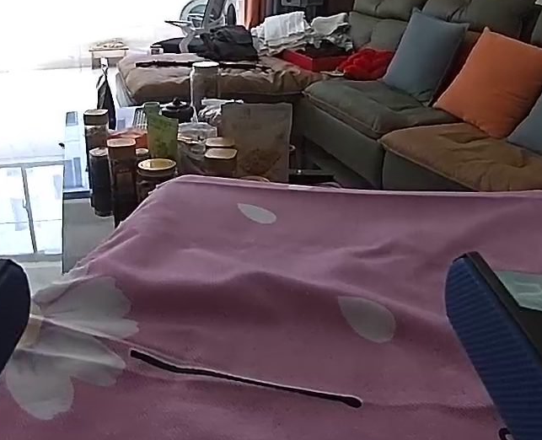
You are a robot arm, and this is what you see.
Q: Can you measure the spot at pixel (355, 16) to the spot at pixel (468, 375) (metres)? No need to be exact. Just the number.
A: 3.0
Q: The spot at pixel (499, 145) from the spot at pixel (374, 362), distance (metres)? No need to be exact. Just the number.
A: 1.5
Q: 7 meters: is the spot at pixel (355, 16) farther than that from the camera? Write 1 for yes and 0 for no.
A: 0
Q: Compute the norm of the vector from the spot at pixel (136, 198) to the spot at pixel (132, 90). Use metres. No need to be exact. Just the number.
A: 1.2
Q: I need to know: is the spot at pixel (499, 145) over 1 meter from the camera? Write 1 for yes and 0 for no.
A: 1
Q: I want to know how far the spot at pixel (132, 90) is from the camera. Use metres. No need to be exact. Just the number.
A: 2.2
